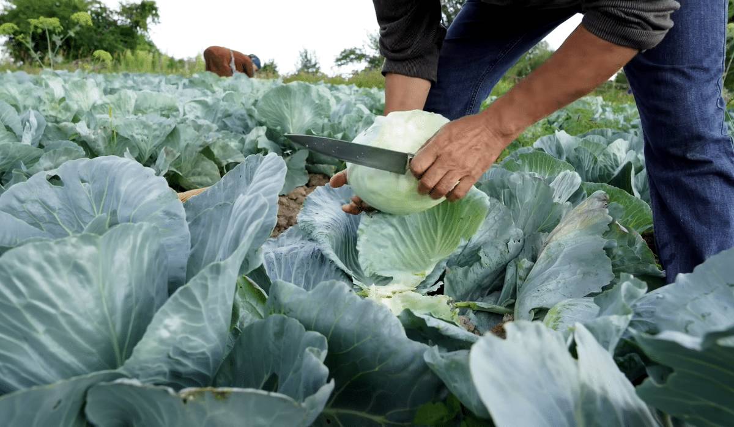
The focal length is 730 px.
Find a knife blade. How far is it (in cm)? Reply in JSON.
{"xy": [355, 153], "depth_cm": 109.6}
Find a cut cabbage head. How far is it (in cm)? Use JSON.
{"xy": [389, 182], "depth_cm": 112.1}
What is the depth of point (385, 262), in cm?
116.8
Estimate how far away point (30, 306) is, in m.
0.675
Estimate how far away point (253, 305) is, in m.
0.953
